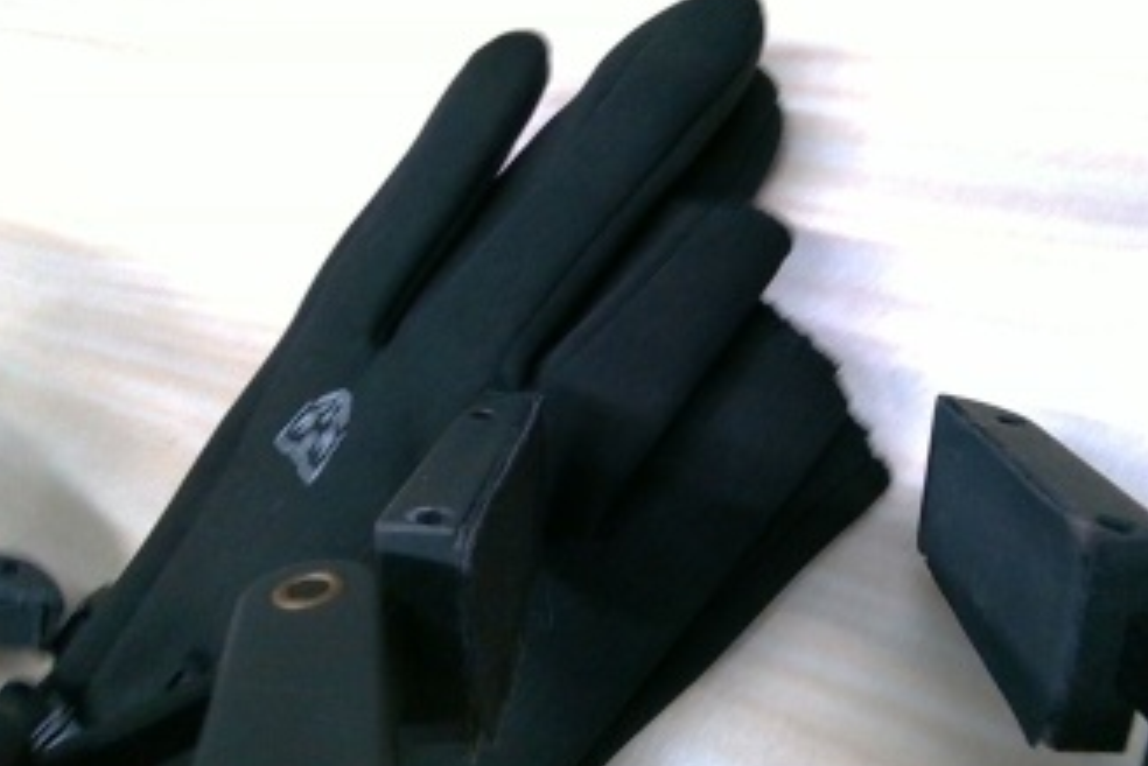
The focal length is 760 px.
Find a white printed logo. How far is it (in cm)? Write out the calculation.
Location: (309, 438)
Edges: (293, 461), (348, 392)
Apparent size = √((348 − 293)² + (461 − 392)²) = 88 px
Real size ≈ 1.5 cm
Depth = focal length × real size / apparent size = 760 × 1.5 / 88 = 13.0 cm
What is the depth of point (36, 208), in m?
0.226
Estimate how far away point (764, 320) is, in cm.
11.5
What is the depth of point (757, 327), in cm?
11.4
